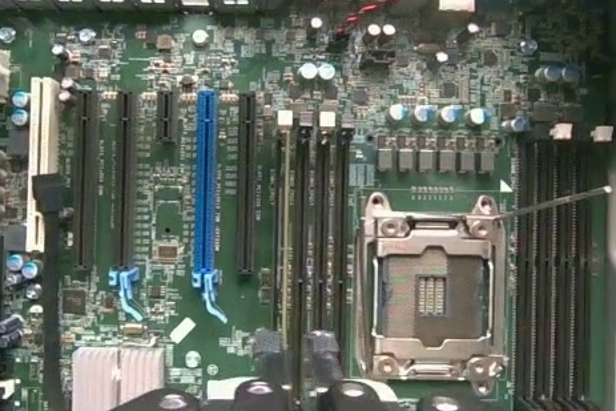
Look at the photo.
Q: Please work out how wide the processor socket seen at <430, 269> is. (in millimeters) Reply in plain English.
A: A gripper closing on the processor socket seen at <430, 269> needs an opening of about 78 mm.
Q: Compute the depth of the processor socket seen at <430, 269> in camera coordinates. (in millimeters) Reply in plain English.
A: Seen from the camera, the processor socket seen at <430, 269> lies at a depth of 267 mm.
Q: Guess how far the green motherboard seen at <285, 61> is from the lens. (in millimeters) Reply in plain English.
A: From the lens, the green motherboard seen at <285, 61> is about 272 mm away.
